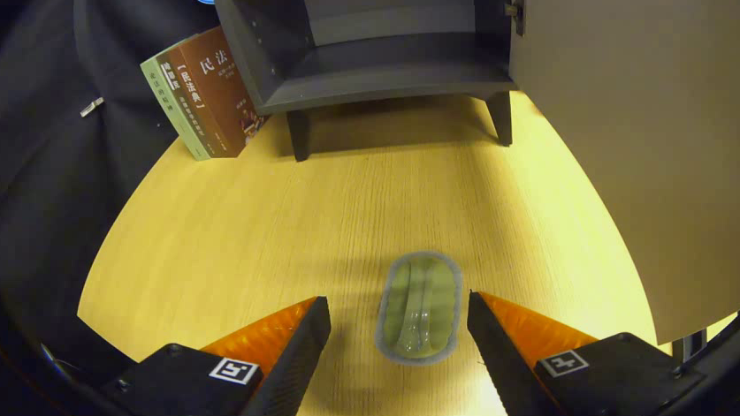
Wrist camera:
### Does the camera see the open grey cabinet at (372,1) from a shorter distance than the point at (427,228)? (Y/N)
N.

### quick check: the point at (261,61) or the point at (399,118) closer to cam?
The point at (261,61).

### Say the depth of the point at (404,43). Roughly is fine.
Roughly 46 centimetres.

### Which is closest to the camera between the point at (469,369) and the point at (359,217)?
The point at (469,369).

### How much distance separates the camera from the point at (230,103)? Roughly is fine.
Roughly 45 centimetres.

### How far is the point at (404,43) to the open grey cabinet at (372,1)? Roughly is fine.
Roughly 15 centimetres.

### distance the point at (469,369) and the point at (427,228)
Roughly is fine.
Roughly 19 centimetres.

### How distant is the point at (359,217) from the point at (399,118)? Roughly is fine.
Roughly 23 centimetres.

